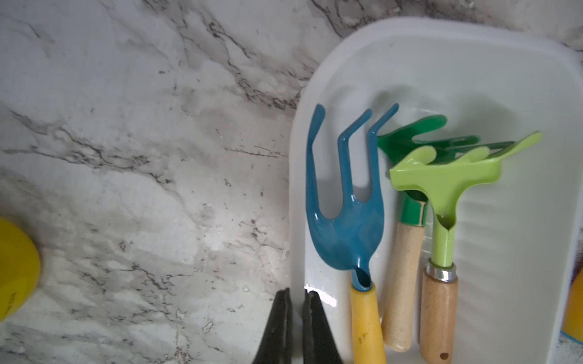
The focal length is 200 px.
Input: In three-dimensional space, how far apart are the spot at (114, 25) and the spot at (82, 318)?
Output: around 195 mm
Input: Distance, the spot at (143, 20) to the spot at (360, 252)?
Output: around 202 mm
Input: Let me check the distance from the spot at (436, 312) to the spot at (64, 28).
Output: around 315 mm
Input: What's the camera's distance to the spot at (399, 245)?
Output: around 159 mm
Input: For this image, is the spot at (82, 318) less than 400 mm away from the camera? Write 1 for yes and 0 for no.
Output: 1
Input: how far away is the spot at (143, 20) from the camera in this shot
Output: around 131 mm
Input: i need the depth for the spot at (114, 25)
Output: around 129 mm
